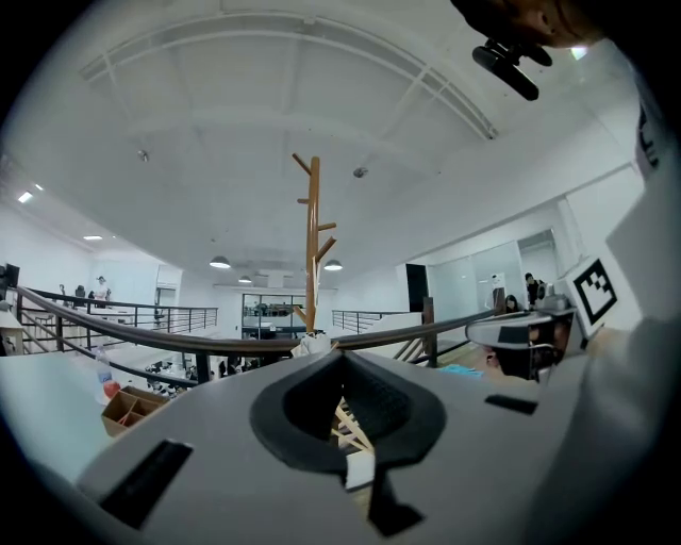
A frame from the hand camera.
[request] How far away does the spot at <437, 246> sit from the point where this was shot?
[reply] 2.9 m
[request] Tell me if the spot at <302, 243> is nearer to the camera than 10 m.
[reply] yes
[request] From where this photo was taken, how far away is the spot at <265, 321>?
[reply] 6.5 m
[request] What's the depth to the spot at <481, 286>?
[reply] 3.5 m
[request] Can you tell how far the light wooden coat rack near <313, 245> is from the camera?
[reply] 0.5 m
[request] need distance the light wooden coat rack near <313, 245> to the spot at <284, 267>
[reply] 6.1 m
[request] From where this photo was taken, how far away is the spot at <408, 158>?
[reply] 2.4 m
